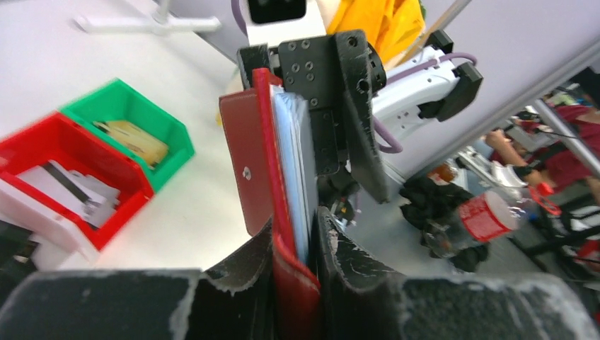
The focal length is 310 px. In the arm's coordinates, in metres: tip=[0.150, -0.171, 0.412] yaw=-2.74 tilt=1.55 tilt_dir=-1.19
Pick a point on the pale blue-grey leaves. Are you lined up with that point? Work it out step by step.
Pale blue-grey leaves: pixel (291, 156)
Going straight down, the gripper lands at: (160, 339)
Error right in the picture ≈ -0.025 m, after correcting for the viewing angle (in raw pixels, the point is right of the landing spot)
Error up in the picture ≈ -0.005 m, after correcting for the viewing angle (in raw pixels, the point is above the landing spot)
Picture right, in the arm's axes = (cos(yaw), sin(yaw)) = (cos(-2.74), sin(-2.74)) = (-0.920, -0.391)
Picture up, in the arm's axes = (-sin(yaw), cos(yaw)) = (0.391, -0.920)
Move = error right × picture right + error up × picture up = -0.025 × (-0.920, -0.391) + (-0.005) × (0.391, -0.920) = (0.021, 0.014) m
New position = tip + move = (0.150, -0.171) + (0.021, 0.014) = (0.171, -0.157) m
Distance to move = √(0.021² + 0.014²) = 0.025 m
Lined up (within 0.02 m)? 0.025 ≥ 0.02, so no
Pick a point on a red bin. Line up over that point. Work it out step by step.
Red bin: pixel (124, 212)
Going straight down, the gripper lands at: (160, 339)
Error right in the picture ≈ -0.099 m
Error up in the picture ≈ 0.155 m
Picture right, in the arm's axes = (cos(yaw), sin(yaw)) = (cos(-2.74), sin(-2.74)) = (-0.920, -0.391)
Picture up, in the arm's axes = (-sin(yaw), cos(yaw)) = (0.391, -0.920)
Move = error right × picture right + error up × picture up = -0.099 × (-0.920, -0.391) + 0.155 × (0.391, -0.920) = (0.152, -0.104) m
New position = tip + move = (0.150, -0.171) + (0.152, -0.104) = (0.302, -0.275) m
Distance to move = √(0.152² + (-0.104)²) = 0.184 m
Lined up before the move (within 0.02 m)? 0.184 ≥ 0.02, so no
